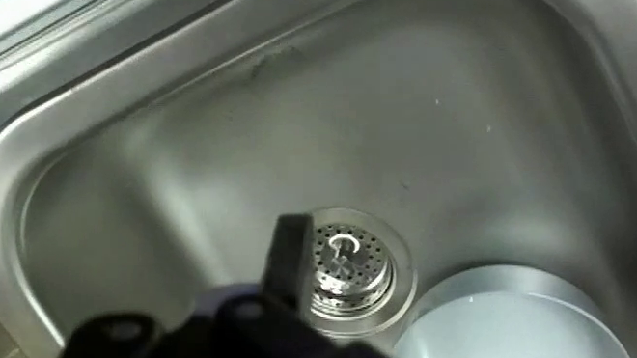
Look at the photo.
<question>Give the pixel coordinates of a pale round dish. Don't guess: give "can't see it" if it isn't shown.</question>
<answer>(512, 348)</answer>
